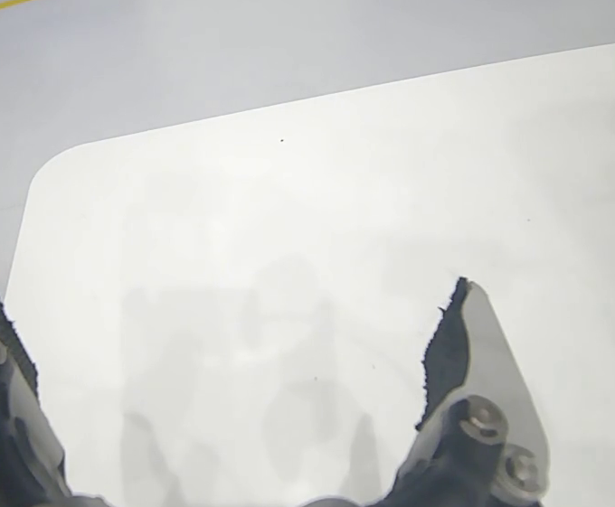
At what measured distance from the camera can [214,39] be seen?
1.866 meters

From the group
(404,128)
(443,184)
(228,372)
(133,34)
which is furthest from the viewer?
(133,34)

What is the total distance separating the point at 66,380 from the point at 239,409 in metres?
0.109

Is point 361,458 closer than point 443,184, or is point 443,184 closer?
point 361,458

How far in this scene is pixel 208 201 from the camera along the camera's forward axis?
0.335 meters

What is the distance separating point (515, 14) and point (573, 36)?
0.240 metres

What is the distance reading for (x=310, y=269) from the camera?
29.7 cm

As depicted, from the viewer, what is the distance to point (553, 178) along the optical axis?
35.4cm

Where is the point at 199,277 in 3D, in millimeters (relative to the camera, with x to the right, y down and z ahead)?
(-73, 17, 290)

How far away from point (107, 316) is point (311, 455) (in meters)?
0.154

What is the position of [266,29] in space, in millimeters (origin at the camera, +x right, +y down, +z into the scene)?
(-174, -988, 1892)

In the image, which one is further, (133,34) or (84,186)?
(133,34)

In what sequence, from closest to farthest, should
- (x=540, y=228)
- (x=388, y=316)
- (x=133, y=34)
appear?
(x=388, y=316) → (x=540, y=228) → (x=133, y=34)

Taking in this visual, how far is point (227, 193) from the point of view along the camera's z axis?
342 mm

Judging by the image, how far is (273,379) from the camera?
0.248m

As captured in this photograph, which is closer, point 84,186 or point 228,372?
point 228,372

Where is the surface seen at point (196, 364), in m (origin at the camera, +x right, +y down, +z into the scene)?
(-0.065, 0.067, 0.251)

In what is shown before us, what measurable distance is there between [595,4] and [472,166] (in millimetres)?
2042

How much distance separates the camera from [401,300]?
285 mm

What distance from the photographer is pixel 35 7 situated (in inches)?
86.87

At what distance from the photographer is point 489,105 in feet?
1.344

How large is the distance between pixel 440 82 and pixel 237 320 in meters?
0.305

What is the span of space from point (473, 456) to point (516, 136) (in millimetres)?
357
